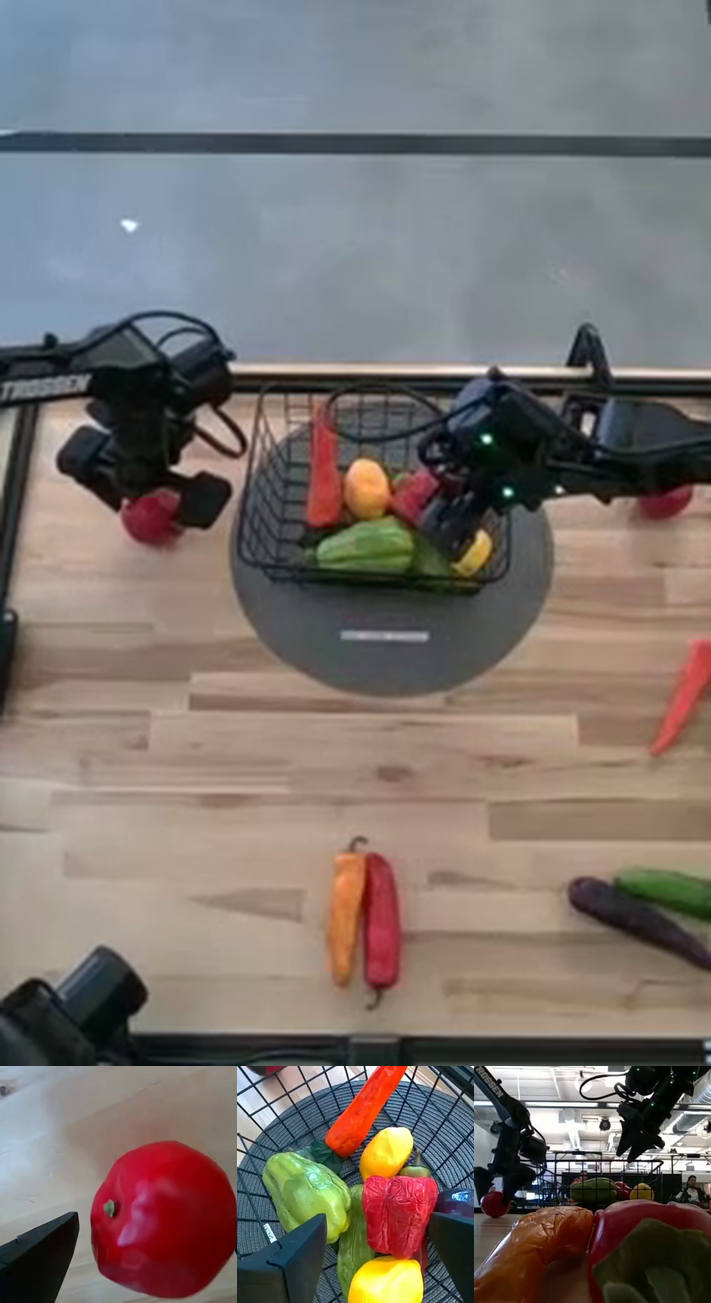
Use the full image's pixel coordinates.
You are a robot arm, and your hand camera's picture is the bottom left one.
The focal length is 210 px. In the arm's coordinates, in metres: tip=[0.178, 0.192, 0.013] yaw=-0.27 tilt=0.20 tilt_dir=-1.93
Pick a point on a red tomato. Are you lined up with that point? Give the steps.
Red tomato: at (165, 1219)
Spot straight below the gripper: (158, 1223)
Error right in the picture ~ 0.000 m
Error up in the picture ~ 0.026 m
Picture right, in the arm's axes = (cos(yaw), sin(yaw)) = (cos(-0.27), sin(-0.27)) = (0.964, -0.267)
Picture up, in the arm's axes = (-sin(yaw), cos(yaw)) = (0.267, 0.964)
Move = error right * picture right + error up * picture up = 0.000 * (0.964, -0.267) + 0.026 * (0.267, 0.964) = (0.007, 0.025) m
Goal = tip + move = (0.178, 0.192) + (0.007, 0.025) = (0.185, 0.217) m
Distance to move = sqrt(0.007**2 + 0.025**2) = 0.026 m
Lined up (within 0.02 m)? 0.026 >= 0.02, so no
